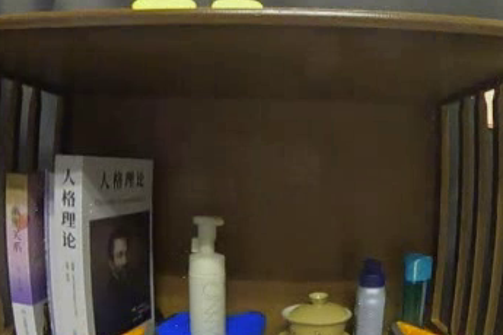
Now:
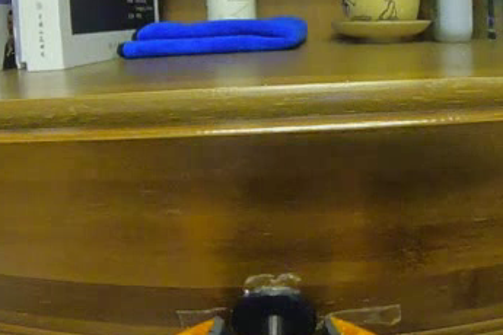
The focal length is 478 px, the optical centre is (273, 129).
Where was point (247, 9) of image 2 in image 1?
[218, 327]
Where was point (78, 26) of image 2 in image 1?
out of view
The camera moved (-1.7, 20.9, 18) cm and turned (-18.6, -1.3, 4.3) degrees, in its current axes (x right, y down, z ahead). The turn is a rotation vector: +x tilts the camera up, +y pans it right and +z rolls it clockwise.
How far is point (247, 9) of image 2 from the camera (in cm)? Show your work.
Match in image 1: (218, 327)
Lens distortion: too large to triangulate
Depth by eye ≈ 39.5 cm
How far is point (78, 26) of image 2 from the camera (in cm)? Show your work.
Match in image 1: out of view, so can't triangulate
Depth by eye ≈ 31.8 cm
